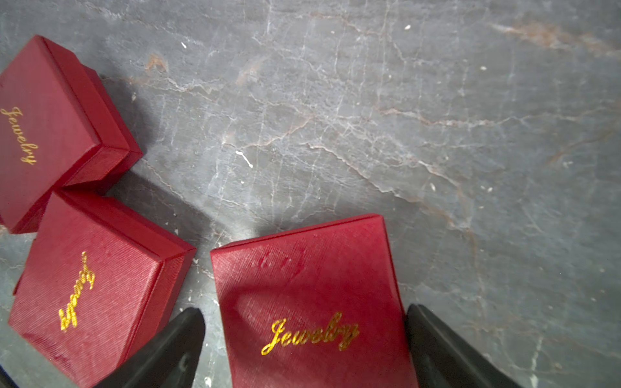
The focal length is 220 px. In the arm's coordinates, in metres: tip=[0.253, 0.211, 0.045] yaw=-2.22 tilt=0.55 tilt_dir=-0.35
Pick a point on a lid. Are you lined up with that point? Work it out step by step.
Lid: at (302, 276)
Where the gripper would land: (305, 317)
Gap right in the image ≈ -0.001 m
Gap up in the image ≈ 0.017 m
Image right, in the arm's axes = (cos(yaw), sin(yaw)) = (cos(-2.22), sin(-2.22)) = (-0.605, -0.797)
Image up, in the arm's axes = (-sin(yaw), cos(yaw)) = (0.797, -0.605)
Move = gap right · image right + gap up · image up = -0.001 · (-0.605, -0.797) + 0.017 · (0.797, -0.605) = (0.014, -0.009) m
New position = tip + move = (0.253, 0.211) + (0.014, -0.009) = (0.267, 0.202) m
Length of the move = √(0.014² + (-0.009)²) = 0.017 m
Lined up (within 0.02 m)? 0.017 < 0.02, so yes
